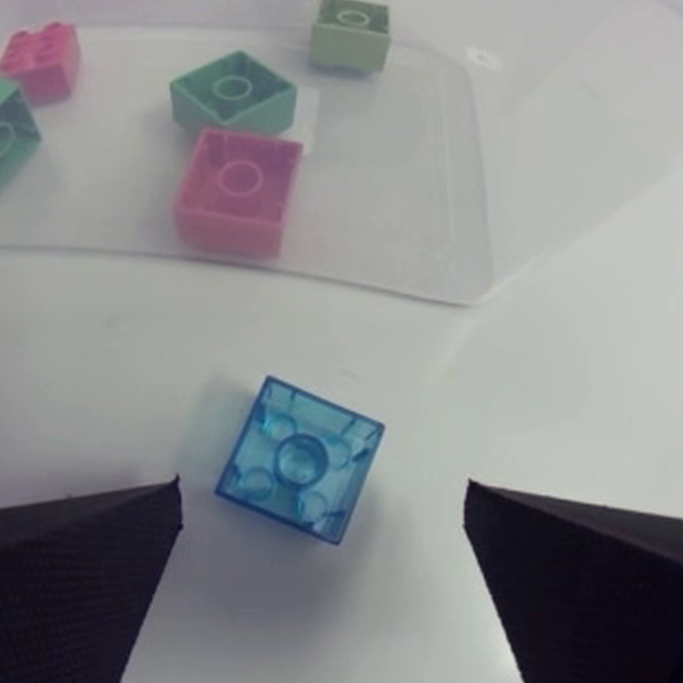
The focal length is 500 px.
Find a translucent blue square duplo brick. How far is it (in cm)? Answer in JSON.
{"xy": [308, 445], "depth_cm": 11.9}
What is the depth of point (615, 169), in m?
0.198
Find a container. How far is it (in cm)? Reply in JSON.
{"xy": [542, 96], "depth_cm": 20.7}
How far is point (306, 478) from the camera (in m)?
0.117
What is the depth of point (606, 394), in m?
0.158
